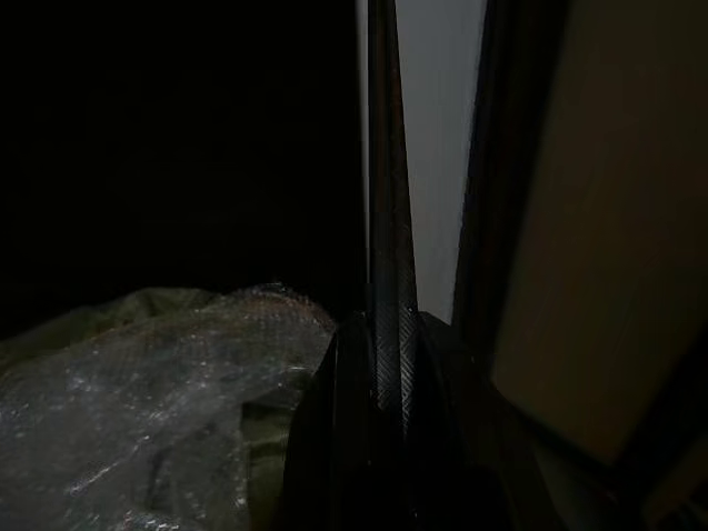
Order the point at 465,170 and the point at 519,104 by distance to the camera: which is closest?
(A) the point at 465,170
(B) the point at 519,104
Answer: B
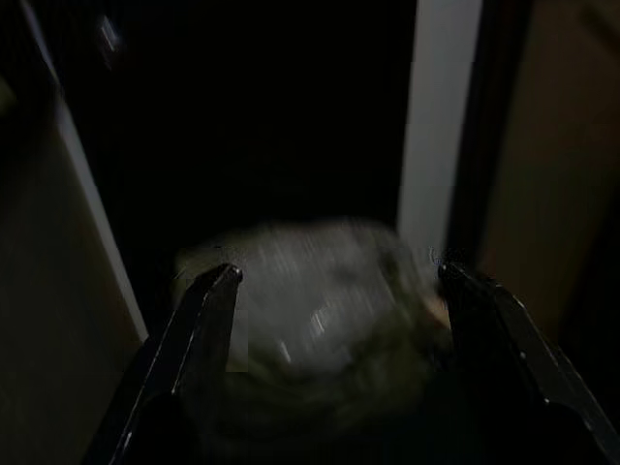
Order the point at 537,98 and the point at 517,348 by distance to the camera: which is closest?
(A) the point at 537,98
(B) the point at 517,348
Answer: B
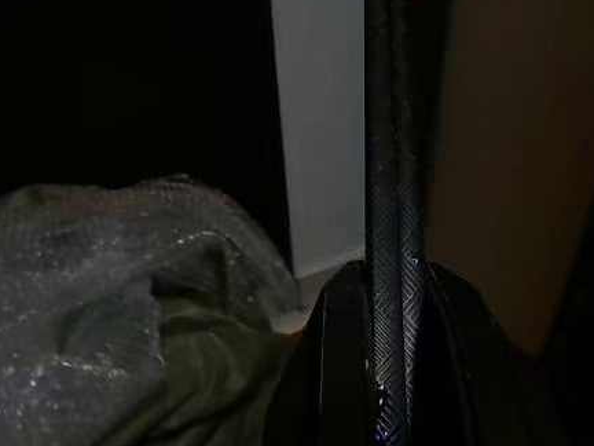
Order the point at 466,25 and the point at 341,332 by distance to the camera: which is closest?
(A) the point at 466,25
(B) the point at 341,332
Answer: B
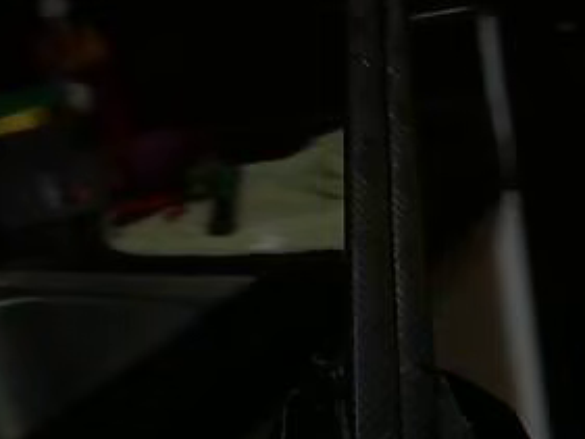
Order the point at 423,356 and the point at 523,388 by distance to the camera: which is closest?
(A) the point at 423,356
(B) the point at 523,388
Answer: A
